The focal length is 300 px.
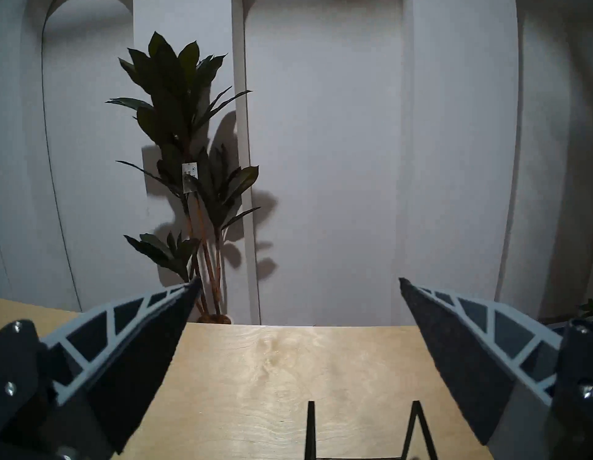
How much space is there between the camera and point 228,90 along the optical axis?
1.281 m

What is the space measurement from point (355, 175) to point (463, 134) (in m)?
0.548

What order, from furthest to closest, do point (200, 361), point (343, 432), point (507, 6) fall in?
point (507, 6) > point (200, 361) > point (343, 432)

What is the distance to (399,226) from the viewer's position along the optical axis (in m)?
1.536

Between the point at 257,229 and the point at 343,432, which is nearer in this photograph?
the point at 343,432

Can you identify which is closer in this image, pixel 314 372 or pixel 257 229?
pixel 314 372

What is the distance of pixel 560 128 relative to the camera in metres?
1.352

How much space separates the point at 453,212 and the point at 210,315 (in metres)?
1.324

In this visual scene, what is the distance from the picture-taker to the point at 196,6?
1175 millimetres

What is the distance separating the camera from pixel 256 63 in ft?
4.636

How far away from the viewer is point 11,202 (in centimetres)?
158.5

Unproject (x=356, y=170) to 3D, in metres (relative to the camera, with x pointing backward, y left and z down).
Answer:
(-1.534, -0.314, -0.305)

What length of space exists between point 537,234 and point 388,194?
922 mm

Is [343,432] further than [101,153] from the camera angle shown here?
No

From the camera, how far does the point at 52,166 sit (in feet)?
5.551

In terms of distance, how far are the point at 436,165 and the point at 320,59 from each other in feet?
2.511

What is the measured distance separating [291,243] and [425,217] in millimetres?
735

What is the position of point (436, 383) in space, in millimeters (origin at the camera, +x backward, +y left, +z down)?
(-467, -227, 253)

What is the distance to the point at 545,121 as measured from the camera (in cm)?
135.2

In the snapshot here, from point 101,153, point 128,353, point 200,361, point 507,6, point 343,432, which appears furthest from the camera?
point 101,153

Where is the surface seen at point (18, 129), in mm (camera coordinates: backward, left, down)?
(-1437, 1605, -548)

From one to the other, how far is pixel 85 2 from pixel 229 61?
107.7 centimetres

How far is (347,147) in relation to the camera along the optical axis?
1.502 meters
